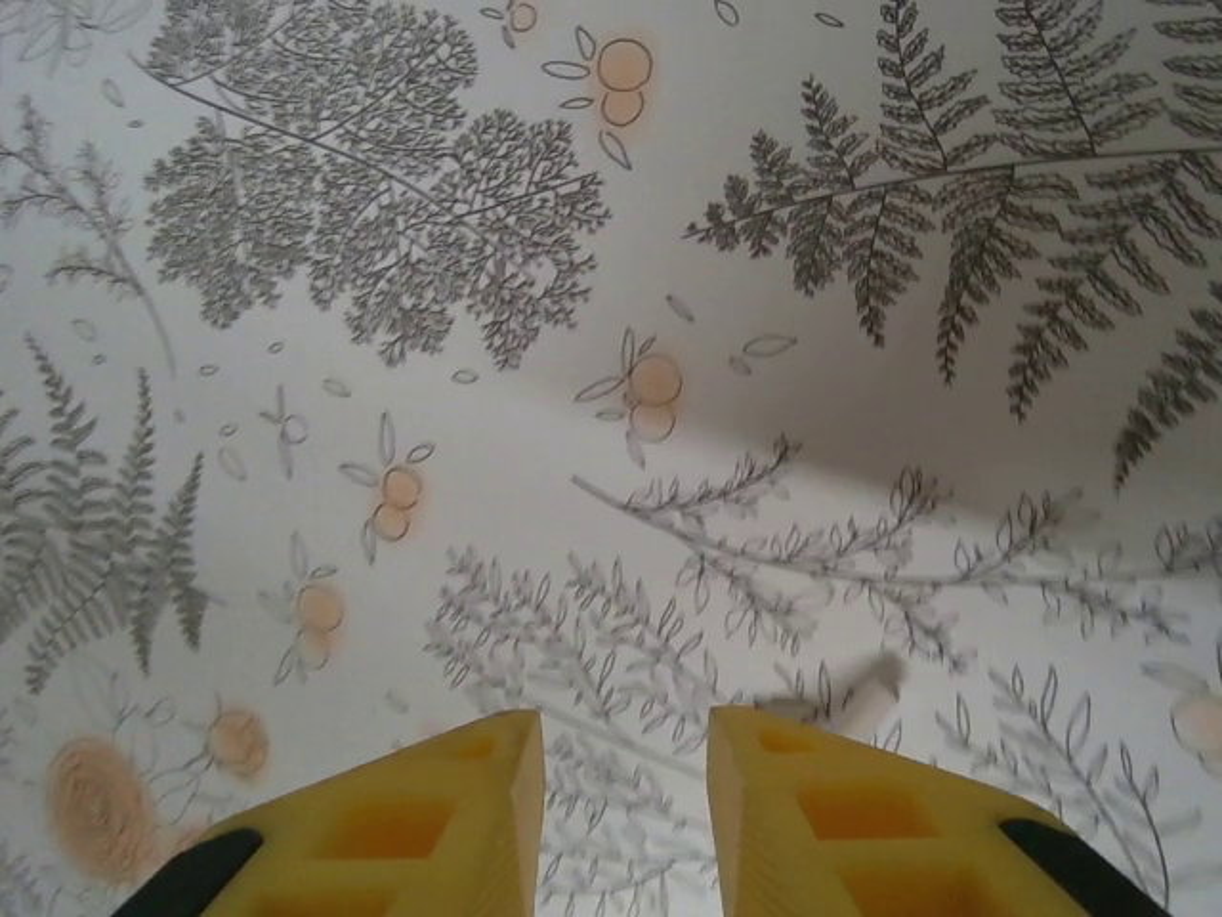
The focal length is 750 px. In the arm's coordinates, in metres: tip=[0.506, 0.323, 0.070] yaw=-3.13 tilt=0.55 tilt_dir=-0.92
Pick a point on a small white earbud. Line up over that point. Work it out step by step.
Small white earbud: at (871, 692)
Where the gripper would land: (714, 642)
Gap right in the picture ≈ 0.028 m
Gap up in the picture ≈ -0.007 m
Picture right, in the arm's axes = (cos(yaw), sin(yaw)) = (cos(-3.13), sin(-3.13)) = (-1.000, -0.012)
Picture up, in the arm's axes = (-sin(yaw), cos(yaw)) = (0.012, -1.000)
Move = gap right × picture right + gap up × picture up = 0.028 × (-1.000, -0.012) + (-0.007) × (0.012, -1.000) = (-0.028, 0.007) m
New position = tip + move = (0.506, 0.323) + (-0.028, 0.007) = (0.478, 0.330) m
Length of the move = √((-0.028)² + 0.007²) = 0.029 m
Lined up before moving (within 0.02 m)? 0.029 ≥ 0.02, so no
